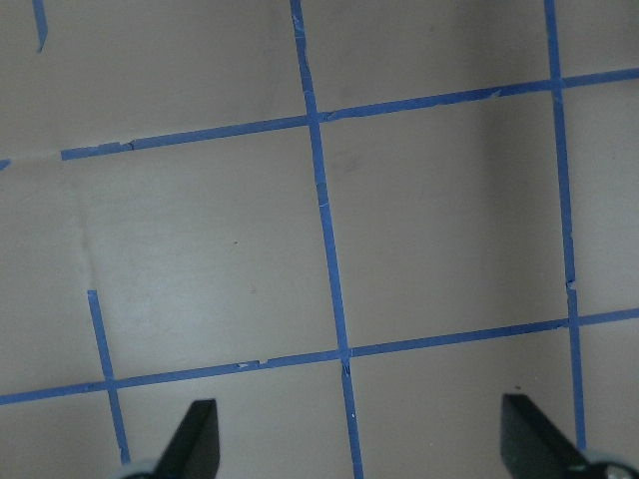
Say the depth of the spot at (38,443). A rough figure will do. Maybe 50 centimeters.
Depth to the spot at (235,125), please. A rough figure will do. That's 45 centimeters.
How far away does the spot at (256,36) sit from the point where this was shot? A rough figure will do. It's about 44 centimeters away.
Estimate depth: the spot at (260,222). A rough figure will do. Approximately 47 centimeters.
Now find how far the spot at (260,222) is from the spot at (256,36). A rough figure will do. About 18 centimeters.
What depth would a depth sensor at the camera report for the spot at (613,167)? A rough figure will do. About 46 centimeters.
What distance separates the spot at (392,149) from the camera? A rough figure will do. I'd say 46 centimeters.
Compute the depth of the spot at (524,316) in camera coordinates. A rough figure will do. I'd say 48 centimeters.
